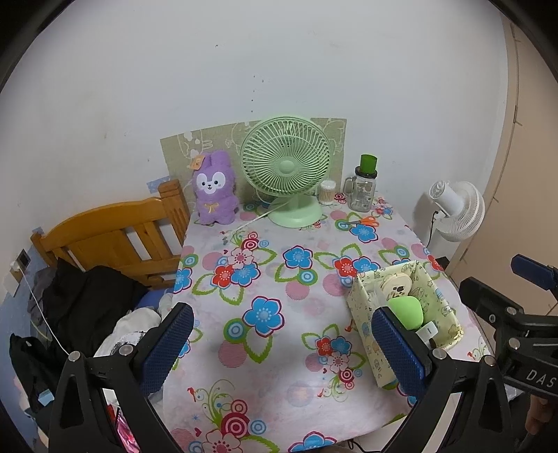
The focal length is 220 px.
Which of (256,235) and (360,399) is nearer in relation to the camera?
(360,399)

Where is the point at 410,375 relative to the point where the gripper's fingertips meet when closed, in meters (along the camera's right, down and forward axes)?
(0.049, 0.016, -0.072)

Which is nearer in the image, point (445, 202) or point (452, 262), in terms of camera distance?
point (445, 202)

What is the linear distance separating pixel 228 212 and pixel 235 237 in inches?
3.34

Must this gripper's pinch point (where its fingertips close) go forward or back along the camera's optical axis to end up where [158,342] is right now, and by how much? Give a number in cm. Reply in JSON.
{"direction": "back", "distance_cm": 5.9}

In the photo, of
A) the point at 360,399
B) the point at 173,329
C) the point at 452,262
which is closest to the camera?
the point at 173,329

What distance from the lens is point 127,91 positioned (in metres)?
0.393

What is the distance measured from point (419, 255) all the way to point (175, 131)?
81.1cm

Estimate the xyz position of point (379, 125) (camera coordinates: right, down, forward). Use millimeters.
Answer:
(349, -418, 620)

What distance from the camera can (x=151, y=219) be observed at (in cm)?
65.9

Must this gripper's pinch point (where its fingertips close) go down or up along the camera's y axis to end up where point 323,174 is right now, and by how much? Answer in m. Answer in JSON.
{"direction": "up", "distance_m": 0.207}

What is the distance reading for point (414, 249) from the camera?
543mm

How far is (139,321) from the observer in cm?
55.6

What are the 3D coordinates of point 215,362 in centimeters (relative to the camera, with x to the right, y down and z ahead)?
(-12.5, 22.8, 35.2)

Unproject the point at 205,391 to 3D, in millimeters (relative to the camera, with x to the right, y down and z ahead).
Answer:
(-139, 272, 305)

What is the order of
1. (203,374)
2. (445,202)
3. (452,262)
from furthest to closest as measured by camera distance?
(452,262) > (445,202) > (203,374)

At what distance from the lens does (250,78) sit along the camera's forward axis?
0.472 meters

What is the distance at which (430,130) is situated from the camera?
63.8 cm

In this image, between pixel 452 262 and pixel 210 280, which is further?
pixel 452 262

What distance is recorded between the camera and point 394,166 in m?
0.742

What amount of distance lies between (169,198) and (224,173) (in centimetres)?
20.6

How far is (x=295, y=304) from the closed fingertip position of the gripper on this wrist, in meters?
0.331

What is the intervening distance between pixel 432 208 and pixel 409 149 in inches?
16.83

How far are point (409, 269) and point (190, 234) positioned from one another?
0.613 m

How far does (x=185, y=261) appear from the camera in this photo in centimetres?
55.3

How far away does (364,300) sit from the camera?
0.342 metres

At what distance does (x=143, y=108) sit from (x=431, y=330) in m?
0.903
